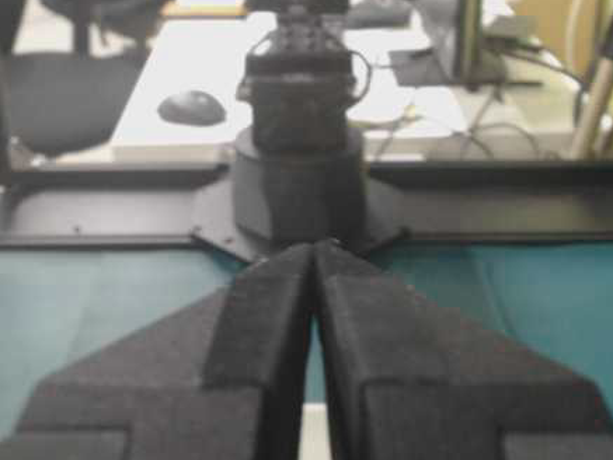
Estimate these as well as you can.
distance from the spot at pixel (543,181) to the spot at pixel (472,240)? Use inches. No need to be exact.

~7 in

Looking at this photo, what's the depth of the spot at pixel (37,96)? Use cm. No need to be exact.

~229 cm

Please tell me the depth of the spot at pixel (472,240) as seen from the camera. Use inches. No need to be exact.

~33 in

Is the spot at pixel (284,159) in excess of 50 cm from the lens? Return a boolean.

true

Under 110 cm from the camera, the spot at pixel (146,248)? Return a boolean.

true

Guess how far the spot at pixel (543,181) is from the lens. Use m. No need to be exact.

~0.98 m

